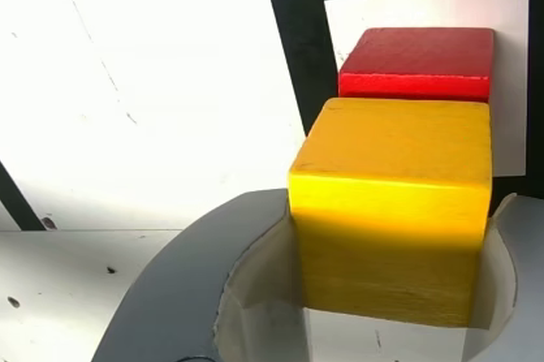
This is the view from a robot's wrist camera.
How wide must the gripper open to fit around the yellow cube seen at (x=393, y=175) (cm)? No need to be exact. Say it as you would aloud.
Four centimetres.

